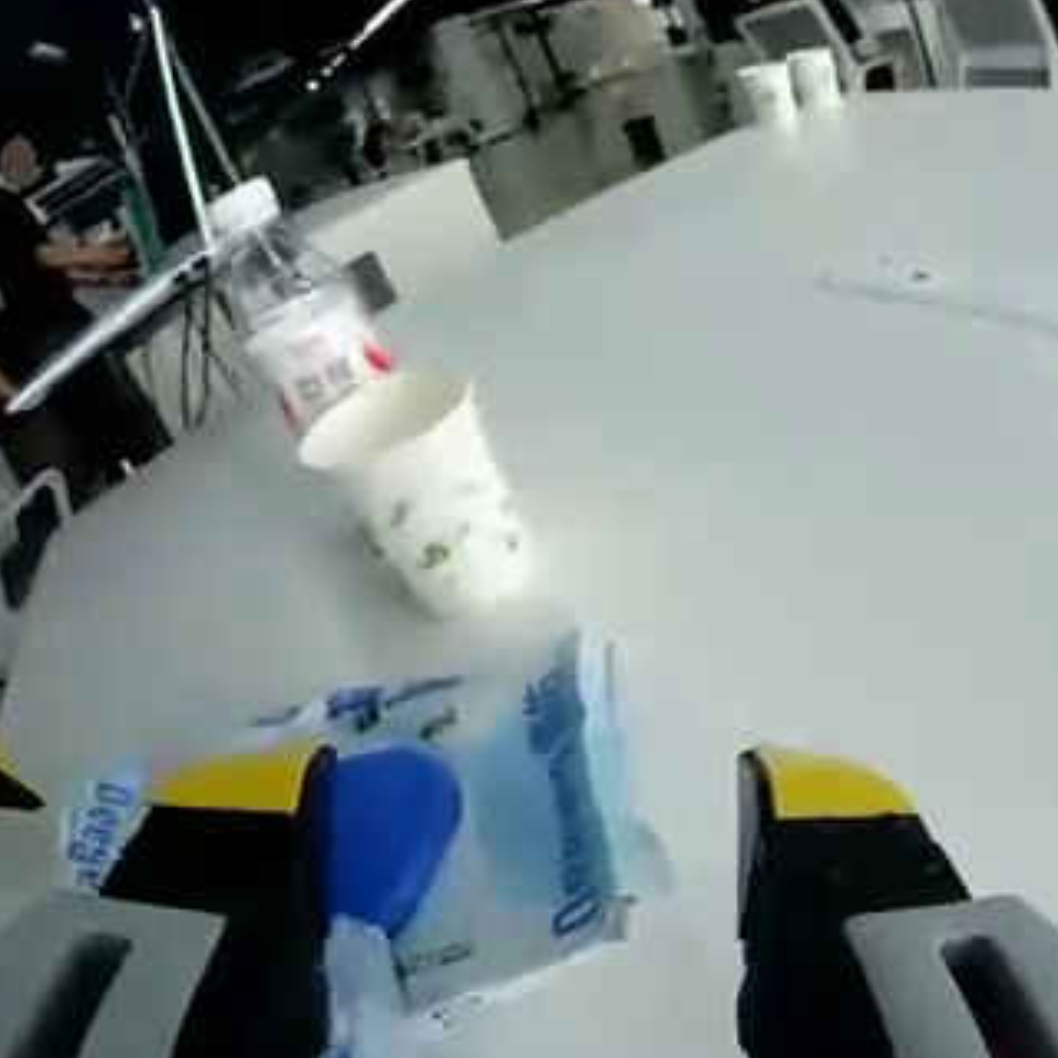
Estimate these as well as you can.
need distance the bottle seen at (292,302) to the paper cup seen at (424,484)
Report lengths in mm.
It's about 111 millimetres.
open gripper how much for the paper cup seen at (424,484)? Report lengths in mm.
Probably around 52 millimetres.
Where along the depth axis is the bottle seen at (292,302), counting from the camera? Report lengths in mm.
I'd say 277 millimetres.
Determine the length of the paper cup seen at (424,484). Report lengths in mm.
I make the paper cup seen at (424,484) about 101 millimetres.
